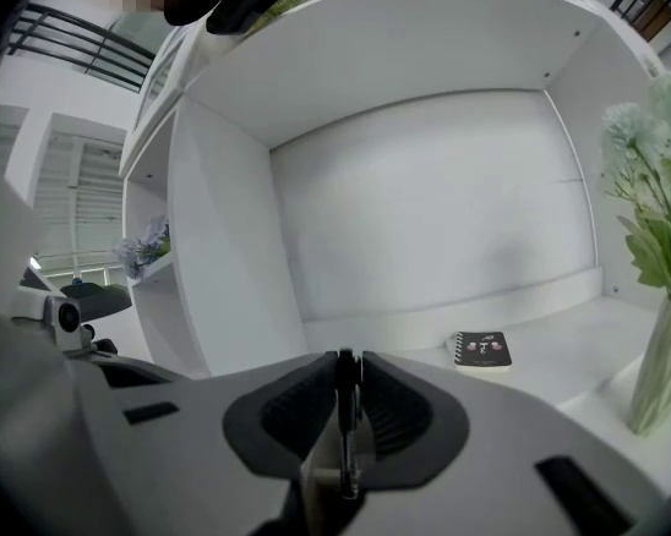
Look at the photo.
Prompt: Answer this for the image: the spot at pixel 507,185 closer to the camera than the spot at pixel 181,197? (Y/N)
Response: N

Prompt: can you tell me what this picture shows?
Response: a wide-angle view past a gripper into a white shelf unit with a small black-covered spiral notebook inside, a vase of pale flowers on the right and some purplish flowers in a side compartment on the left.

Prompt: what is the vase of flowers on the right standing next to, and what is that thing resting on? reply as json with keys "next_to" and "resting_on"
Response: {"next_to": "small spiral notebook", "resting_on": "white shelf"}

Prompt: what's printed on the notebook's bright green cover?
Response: the cover is black, not green; it has a small cartoon-like face design

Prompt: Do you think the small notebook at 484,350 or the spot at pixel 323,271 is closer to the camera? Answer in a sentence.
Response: The closer one is the small notebook at 484,350.

